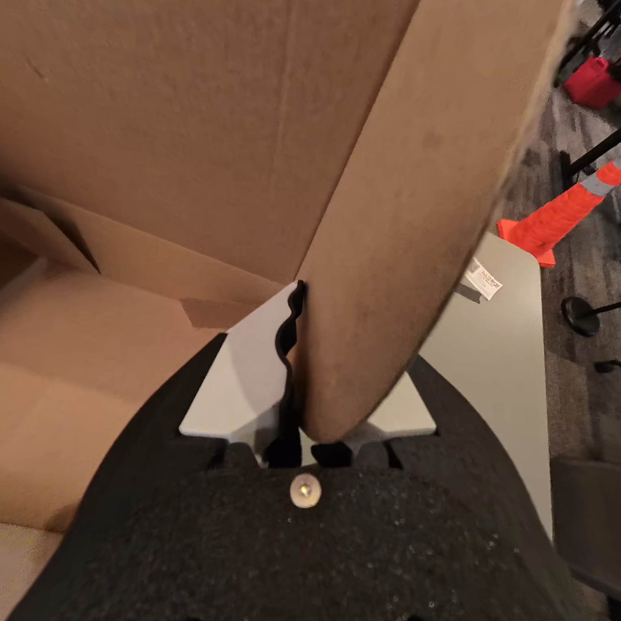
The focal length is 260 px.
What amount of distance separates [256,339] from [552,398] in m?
1.732

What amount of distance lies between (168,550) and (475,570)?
0.049 meters

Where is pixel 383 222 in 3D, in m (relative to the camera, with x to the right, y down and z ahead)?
(0.018, -0.021, 0.063)

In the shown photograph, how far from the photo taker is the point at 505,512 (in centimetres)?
5.0

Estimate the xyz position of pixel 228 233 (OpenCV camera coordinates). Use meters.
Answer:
(-0.059, -0.056, 0.188)

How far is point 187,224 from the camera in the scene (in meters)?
0.193

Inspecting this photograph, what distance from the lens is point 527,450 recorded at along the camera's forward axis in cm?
36.9

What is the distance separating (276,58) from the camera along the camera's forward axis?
8.7 cm

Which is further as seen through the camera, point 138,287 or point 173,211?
point 138,287

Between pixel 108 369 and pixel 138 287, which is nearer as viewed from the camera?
pixel 108 369

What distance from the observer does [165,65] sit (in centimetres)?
10.1

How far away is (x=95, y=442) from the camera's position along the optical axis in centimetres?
24.7

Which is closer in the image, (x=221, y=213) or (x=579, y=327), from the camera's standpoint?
(x=221, y=213)

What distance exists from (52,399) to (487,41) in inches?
14.52

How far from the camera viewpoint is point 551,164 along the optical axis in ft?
6.927

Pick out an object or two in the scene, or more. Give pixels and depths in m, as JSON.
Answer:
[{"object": "box", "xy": [101, 353], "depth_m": 0.274}]

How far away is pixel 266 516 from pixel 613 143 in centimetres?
297.3

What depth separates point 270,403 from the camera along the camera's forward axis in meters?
0.070
